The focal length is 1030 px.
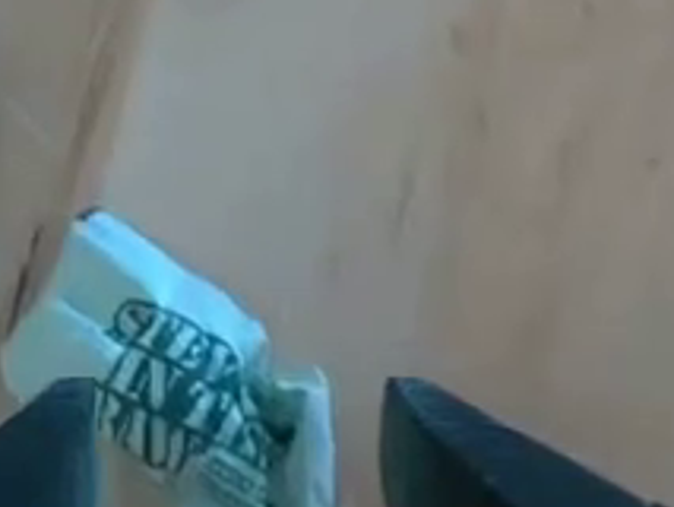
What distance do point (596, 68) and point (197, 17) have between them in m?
0.050

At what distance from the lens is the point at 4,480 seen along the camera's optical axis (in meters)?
0.076

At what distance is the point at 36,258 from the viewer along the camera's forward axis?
0.129 metres

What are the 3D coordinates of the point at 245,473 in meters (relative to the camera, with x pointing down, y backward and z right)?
(0.024, -0.111, -0.010)

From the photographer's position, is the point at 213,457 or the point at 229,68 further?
the point at 229,68

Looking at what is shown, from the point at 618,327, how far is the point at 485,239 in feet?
0.058

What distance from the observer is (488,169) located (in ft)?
0.423

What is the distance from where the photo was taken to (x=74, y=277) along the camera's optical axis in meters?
0.124

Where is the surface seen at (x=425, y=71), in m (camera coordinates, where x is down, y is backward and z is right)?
(-0.023, -0.133, 0.010)

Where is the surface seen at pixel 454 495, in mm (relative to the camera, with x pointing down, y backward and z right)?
(21, -92, 10)

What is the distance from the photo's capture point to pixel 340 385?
12.3 cm

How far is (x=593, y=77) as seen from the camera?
131mm

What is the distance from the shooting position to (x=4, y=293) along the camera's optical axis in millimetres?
128

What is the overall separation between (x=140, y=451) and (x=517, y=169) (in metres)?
0.056

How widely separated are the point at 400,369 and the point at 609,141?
0.121 ft

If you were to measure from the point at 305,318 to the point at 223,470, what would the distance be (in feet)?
0.075

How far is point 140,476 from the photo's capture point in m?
0.121

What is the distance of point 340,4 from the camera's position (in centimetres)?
13.5

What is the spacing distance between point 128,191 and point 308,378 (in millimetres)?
35
